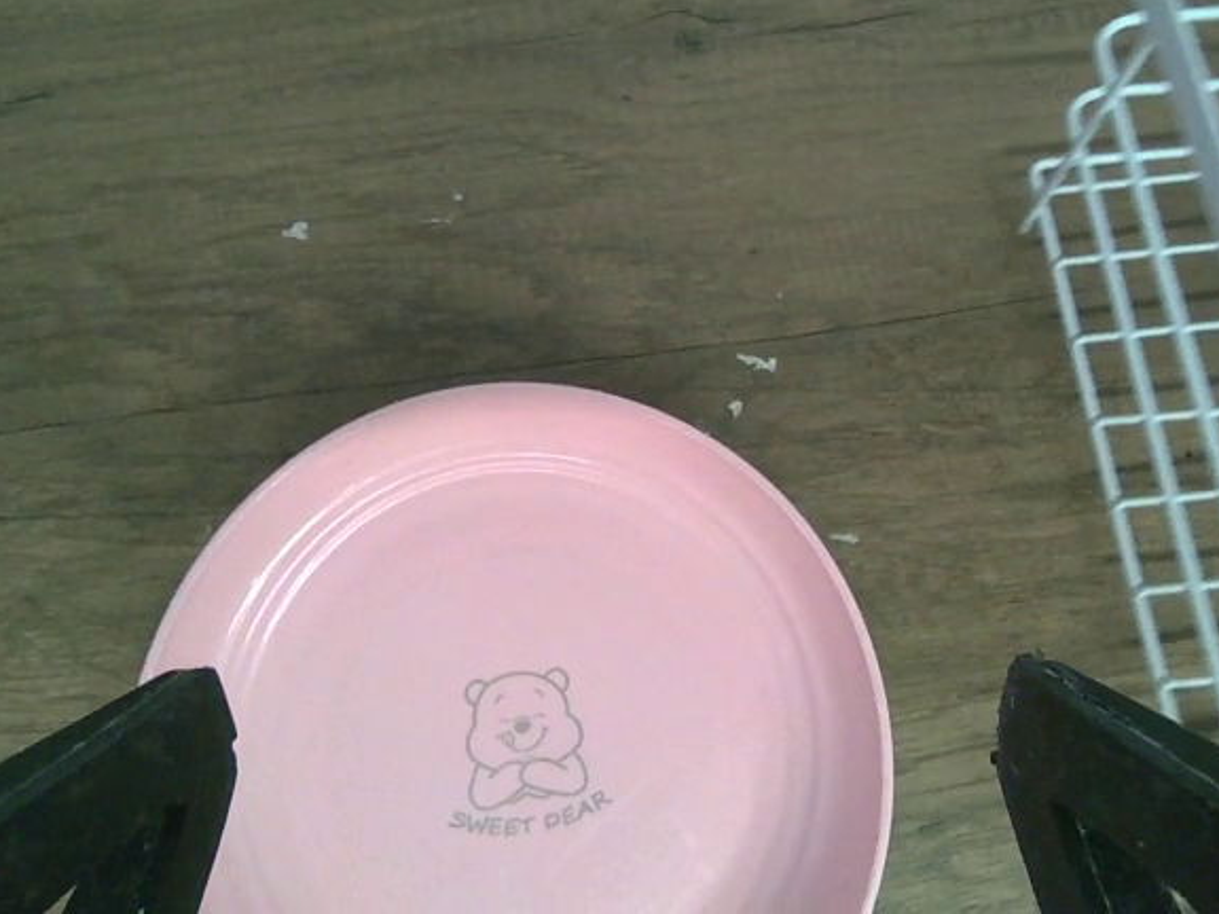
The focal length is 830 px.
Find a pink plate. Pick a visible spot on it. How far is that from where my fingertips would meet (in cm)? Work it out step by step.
Where the fingertips would meet: at (614, 715), depth: about 9.5 cm
Pink plate: at (542, 659), depth: about 24.1 cm
Forward = object depth - fingertip depth = 24.1 - 9.5 = 14.6 cm
Right of the fingertips: about -2.0 cm
Down from the fingertips: about 3.7 cm
Distance = sqrt(forward^2 + right^2 + down^2) = sqrt(14.6^2 + (-2.0)^2 + 3.7^2) = 15.2 cm
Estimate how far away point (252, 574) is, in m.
0.228
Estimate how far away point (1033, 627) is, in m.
0.285
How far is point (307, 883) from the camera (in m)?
0.224
